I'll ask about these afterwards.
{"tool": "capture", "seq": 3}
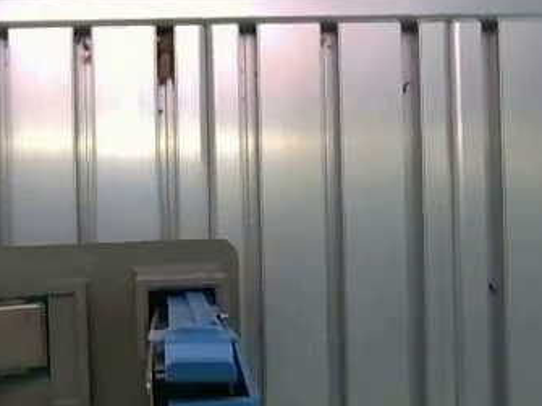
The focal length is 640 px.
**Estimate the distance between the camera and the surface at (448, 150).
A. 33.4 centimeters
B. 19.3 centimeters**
A. 33.4 centimeters

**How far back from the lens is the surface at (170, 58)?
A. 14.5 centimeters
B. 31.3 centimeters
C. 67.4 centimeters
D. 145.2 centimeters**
B. 31.3 centimeters

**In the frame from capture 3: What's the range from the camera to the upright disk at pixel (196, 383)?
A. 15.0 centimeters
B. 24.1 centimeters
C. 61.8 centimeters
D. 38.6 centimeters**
A. 15.0 centimeters

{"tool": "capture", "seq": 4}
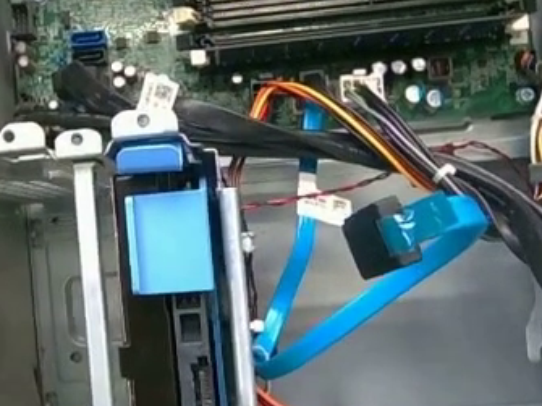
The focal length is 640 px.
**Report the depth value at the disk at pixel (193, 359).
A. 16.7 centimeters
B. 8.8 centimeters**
A. 16.7 centimeters

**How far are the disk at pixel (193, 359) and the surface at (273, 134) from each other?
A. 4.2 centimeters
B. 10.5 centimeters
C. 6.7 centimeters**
B. 10.5 centimeters

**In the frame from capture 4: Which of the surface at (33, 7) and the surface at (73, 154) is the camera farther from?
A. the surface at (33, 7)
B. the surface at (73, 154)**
A. the surface at (33, 7)

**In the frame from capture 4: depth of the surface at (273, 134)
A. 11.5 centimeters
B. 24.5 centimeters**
B. 24.5 centimeters

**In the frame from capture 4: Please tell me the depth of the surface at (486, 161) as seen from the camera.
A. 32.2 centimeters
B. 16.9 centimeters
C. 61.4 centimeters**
A. 32.2 centimeters

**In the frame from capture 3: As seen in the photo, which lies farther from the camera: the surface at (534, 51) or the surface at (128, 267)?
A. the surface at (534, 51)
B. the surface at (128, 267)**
A. the surface at (534, 51)

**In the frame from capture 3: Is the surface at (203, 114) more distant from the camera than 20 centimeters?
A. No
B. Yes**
B. Yes

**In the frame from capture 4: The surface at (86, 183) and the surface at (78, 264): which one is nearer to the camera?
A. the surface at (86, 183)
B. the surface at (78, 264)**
A. the surface at (86, 183)

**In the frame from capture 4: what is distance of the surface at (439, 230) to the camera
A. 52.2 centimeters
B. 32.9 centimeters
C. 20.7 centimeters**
C. 20.7 centimeters

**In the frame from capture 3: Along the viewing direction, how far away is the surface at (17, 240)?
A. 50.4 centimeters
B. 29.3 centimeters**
B. 29.3 centimeters

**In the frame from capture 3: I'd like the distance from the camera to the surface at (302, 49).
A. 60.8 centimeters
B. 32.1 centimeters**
B. 32.1 centimeters

